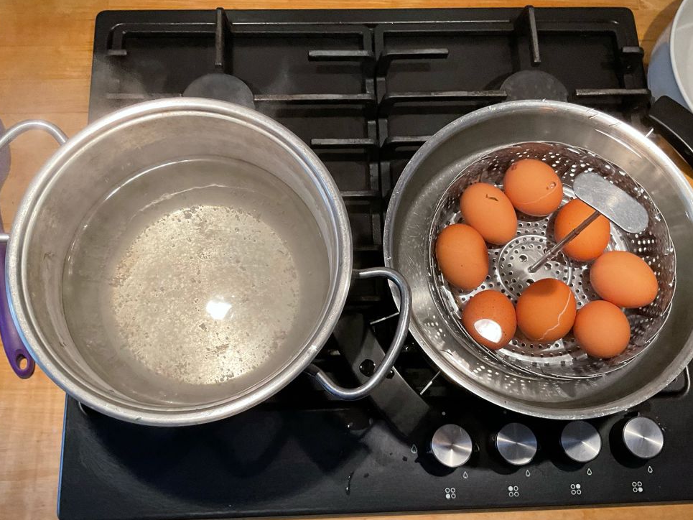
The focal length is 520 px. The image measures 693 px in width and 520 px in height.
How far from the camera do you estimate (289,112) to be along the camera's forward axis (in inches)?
28.5

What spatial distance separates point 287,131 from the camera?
52 cm

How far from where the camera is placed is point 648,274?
0.63 m

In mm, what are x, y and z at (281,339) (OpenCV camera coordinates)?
(-77, 94, 618)

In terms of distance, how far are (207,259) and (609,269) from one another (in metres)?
0.49

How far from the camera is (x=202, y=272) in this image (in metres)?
0.65

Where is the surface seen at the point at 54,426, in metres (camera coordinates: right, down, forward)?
(-0.37, 0.21, 0.65)

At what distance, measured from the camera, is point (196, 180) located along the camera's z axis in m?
0.67

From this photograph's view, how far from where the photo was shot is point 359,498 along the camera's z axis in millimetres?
618

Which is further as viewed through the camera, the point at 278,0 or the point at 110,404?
the point at 278,0

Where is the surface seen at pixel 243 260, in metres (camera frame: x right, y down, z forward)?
(-0.13, 0.00, 0.66)

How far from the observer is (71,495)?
23.7 inches

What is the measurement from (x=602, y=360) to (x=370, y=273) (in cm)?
34

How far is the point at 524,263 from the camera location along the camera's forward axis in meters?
0.69

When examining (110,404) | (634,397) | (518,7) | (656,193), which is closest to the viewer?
(110,404)

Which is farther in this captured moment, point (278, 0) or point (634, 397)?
point (278, 0)

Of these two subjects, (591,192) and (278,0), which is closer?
(591,192)

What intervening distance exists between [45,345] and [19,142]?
1.29ft

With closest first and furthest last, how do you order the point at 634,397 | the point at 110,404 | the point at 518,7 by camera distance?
1. the point at 110,404
2. the point at 634,397
3. the point at 518,7

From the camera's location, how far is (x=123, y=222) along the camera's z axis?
66 cm

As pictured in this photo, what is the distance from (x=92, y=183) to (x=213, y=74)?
0.22 metres

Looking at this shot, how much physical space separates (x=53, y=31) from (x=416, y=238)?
62 centimetres

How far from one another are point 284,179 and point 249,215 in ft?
0.26
